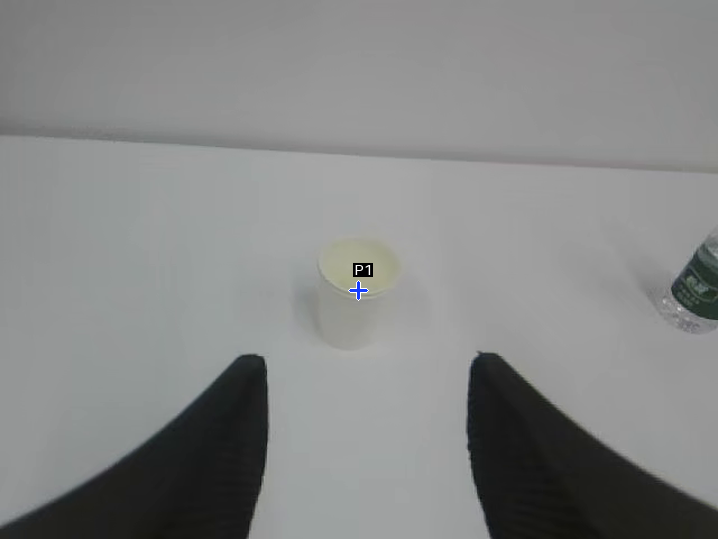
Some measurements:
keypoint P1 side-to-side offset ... left 0.5 cm
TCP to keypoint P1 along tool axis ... 33.7 cm
